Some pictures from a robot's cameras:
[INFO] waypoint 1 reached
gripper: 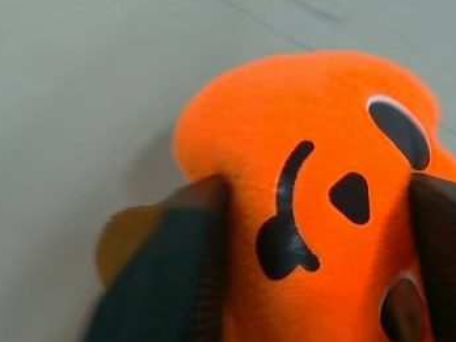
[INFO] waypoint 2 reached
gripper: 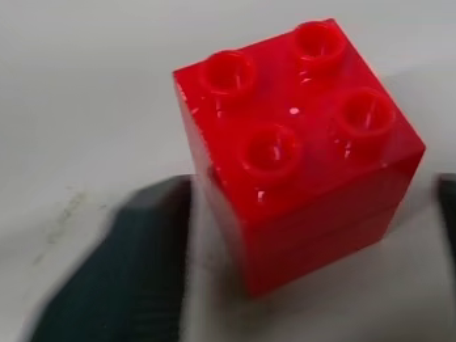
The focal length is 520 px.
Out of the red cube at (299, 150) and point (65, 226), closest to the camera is the red cube at (299, 150).
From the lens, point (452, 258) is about 9.5 cm away.
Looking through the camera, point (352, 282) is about 10.3 cm away.
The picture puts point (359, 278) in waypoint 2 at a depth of 10.3 cm.
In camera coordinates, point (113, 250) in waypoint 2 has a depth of 7.8 cm.
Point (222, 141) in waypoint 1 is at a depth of 9.6 cm.
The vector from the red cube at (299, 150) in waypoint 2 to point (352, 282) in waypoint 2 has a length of 3.8 cm.
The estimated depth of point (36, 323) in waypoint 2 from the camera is 6.9 cm.
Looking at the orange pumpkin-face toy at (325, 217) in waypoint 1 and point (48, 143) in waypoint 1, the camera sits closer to the orange pumpkin-face toy at (325, 217) in waypoint 1.
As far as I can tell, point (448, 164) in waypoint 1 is 11.1 cm from the camera.
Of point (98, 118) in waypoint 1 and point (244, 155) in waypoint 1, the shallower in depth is point (244, 155) in waypoint 1.
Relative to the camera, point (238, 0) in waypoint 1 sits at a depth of 22.3 cm.
